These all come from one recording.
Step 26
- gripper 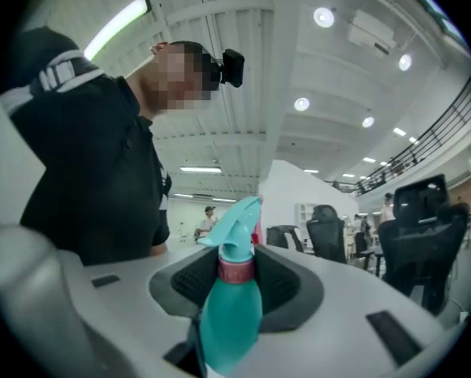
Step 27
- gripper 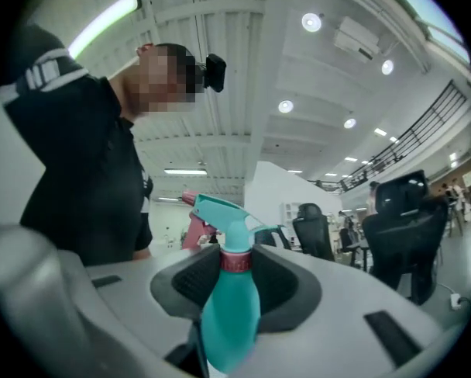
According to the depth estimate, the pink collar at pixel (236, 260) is 0.3 feet from the camera.
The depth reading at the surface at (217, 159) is 9.8 feet.
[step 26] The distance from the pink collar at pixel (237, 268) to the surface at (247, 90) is 6.2 feet.
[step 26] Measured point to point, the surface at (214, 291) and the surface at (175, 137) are 9.8 feet apart.
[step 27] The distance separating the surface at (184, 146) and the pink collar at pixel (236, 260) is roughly 8.4 feet.
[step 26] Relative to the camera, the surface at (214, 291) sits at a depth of 0.3 feet.
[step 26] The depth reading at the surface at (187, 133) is 7.4 feet.
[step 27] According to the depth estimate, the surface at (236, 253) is 0.3 feet from the camera.
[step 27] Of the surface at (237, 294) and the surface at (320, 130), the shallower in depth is the surface at (237, 294).
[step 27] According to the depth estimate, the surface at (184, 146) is 7.3 feet from the camera.
